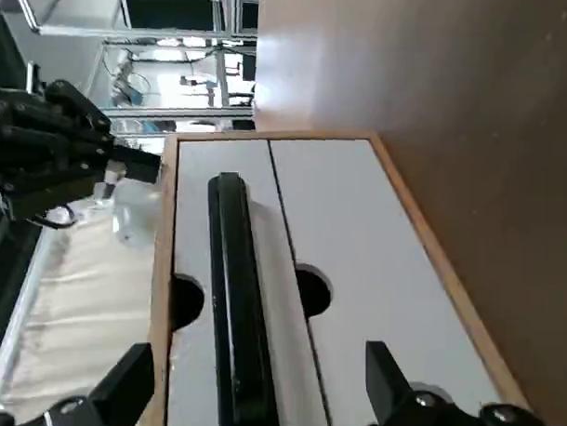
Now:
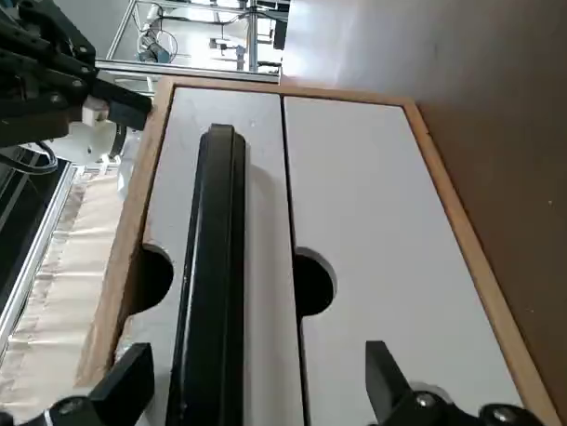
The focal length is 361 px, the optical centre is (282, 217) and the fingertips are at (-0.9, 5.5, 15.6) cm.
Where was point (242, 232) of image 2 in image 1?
[254, 256]
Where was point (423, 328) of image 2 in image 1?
[404, 319]
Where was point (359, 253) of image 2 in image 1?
[347, 264]
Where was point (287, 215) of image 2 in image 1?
[286, 238]
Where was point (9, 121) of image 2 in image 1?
[51, 189]
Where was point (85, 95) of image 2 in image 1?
[106, 160]
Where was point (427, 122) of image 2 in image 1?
[389, 150]
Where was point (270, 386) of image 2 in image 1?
[292, 374]
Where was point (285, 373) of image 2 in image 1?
[302, 366]
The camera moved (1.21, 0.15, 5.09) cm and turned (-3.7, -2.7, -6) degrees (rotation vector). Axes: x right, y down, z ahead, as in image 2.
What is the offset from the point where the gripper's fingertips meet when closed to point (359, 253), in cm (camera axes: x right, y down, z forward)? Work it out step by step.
In image 1: (347, 264)
Lens distortion: small
Without the rotation = (347, 264) rotated by (3.7, 2.7, 6) degrees = (360, 248)
Parallax in y = 248 - 253 = -5 px, too small to triangulate
Depth ~ 20.3 cm
Right of the camera = (x - centre x) * depth / focal length = (359 - 282) * 20.3 / 361 = 4.3 cm
Down from the camera = (y - centre y) * depth / focal length = (253 - 217) * 20.3 / 361 = 2.0 cm
Offset = (right, down, depth) - fingertips = (4.3, 2.0, 20.3) - (-0.9, 5.5, 15.6) = (5.2, -3.5, 4.7) cm
If I closed now, would that point be between the fingertips? no
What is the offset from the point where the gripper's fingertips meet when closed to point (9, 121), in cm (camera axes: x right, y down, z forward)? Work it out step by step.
In image 1: (51, 189)
Lens distortion: small
Without the rotation = (51, 189) rotated by (3.7, 2.7, 6) degrees = (78, 144)
Parallax in x = 78 - 9 = 69 px
Pixels from centre = 78 - 282 = -204 px
Depth = (focal length * move right - pixels from centre * move ahead) / parallax = (361 * 1.21 - (-204) * 5.09) / 69 = (436.81 - (-1038.36)) / 69 = 1475.17 / 69 = 21.4 cm
Right of the camera ~ -16.3 cm
Down from the camera ~ -5.8 cm
Offset = (right, down, depth) - fingertips = (-16.3, -5.8, 21.4) - (-0.9, 5.5, 15.6) = (-15.4, -11.3, 5.8) cm
If I closed now, would that point be between the fingertips? no
